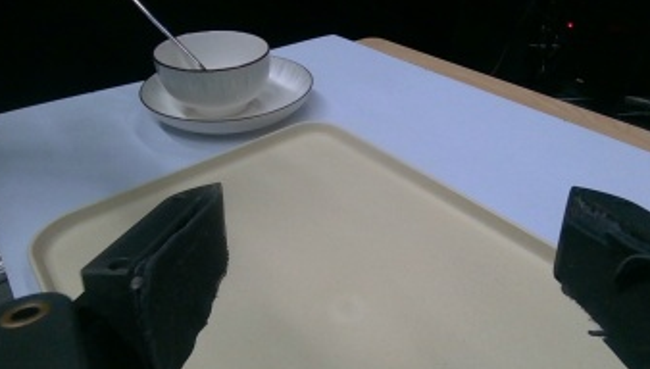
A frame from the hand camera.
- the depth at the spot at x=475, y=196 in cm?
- 33.8 cm.
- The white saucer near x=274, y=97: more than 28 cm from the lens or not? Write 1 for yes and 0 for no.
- 1
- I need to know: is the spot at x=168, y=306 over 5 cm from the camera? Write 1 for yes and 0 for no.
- 1
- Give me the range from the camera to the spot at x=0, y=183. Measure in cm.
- 36.4 cm.
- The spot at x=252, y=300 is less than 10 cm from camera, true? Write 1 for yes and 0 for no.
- 0
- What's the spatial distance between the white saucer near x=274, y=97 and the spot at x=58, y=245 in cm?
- 25.7 cm.
